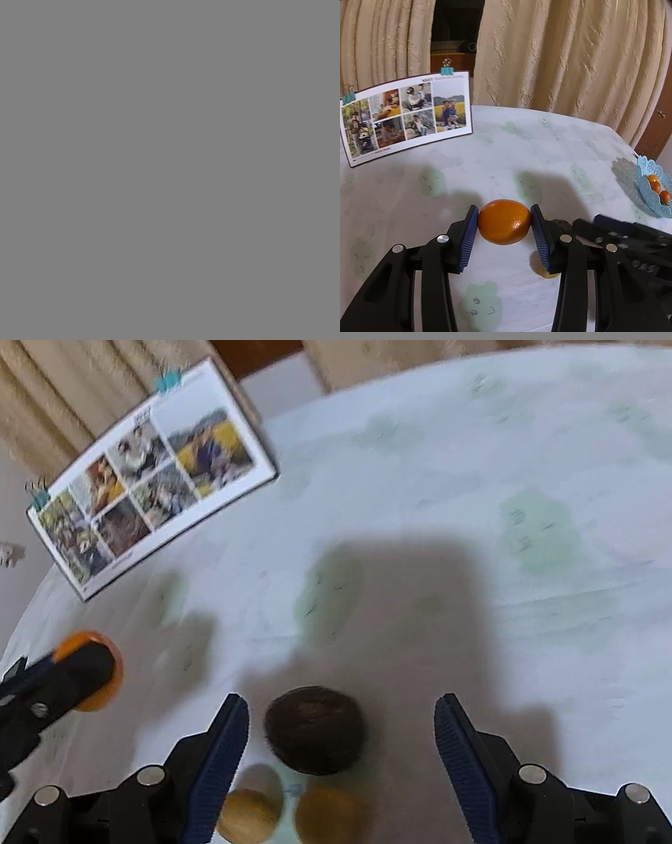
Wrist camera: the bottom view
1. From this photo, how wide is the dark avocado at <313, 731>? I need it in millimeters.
41 millimeters or so.
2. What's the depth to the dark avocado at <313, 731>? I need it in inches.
It's 5.2 inches away.
